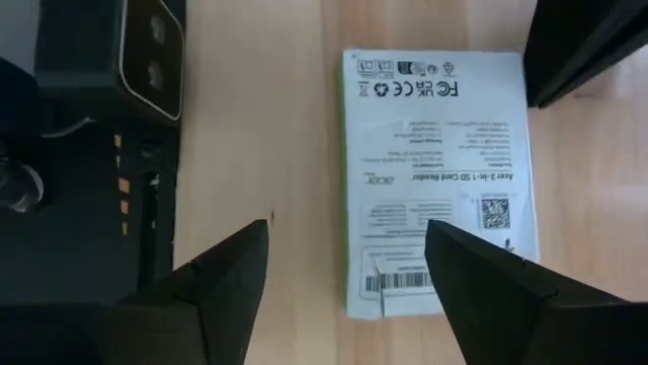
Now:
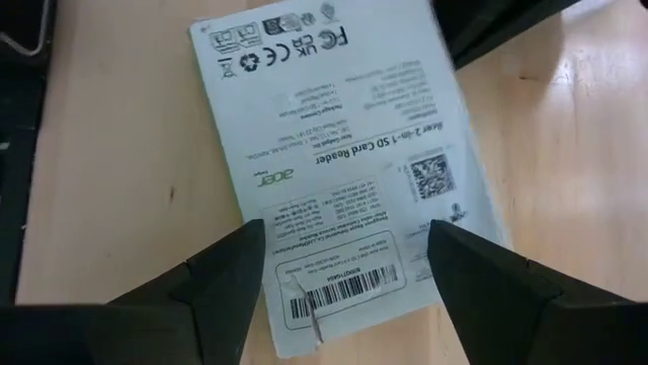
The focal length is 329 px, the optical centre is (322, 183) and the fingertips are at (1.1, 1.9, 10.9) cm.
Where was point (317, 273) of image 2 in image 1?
[392, 261]
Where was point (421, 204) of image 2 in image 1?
[482, 232]
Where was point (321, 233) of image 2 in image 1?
[403, 232]
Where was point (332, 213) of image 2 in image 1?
[415, 219]
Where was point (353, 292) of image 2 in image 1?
[415, 284]
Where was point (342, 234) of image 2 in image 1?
[419, 237]
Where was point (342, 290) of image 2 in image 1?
[408, 280]
